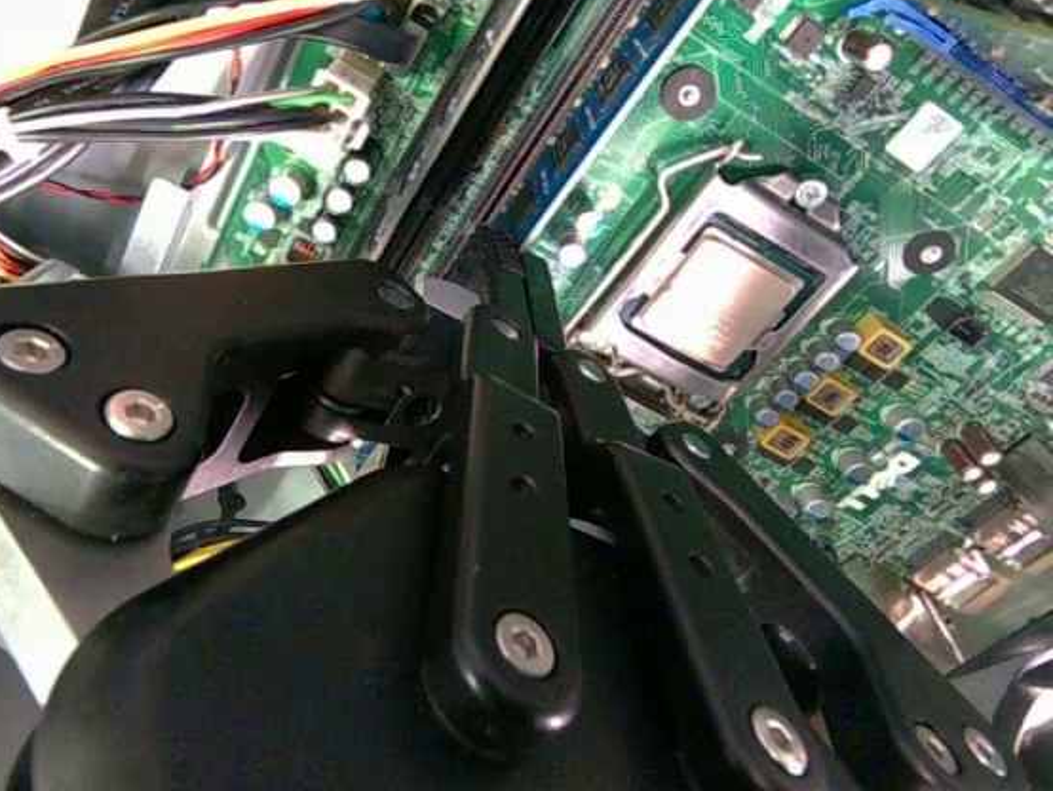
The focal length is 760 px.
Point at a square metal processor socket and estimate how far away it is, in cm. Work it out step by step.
Position in the image: (696, 324)
Endpoints: (683, 354), (752, 251)
Apparent span = √((752 − 683)² + (354 − 251)²) = 124 px
Physical span ≈ 3.2 cm
Depth = focal length × physical span / apparent span = 760 × 3.2 / 124 = 19.6 cm
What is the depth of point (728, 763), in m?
0.063
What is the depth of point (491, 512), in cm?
7.9
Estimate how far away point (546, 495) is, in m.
0.086
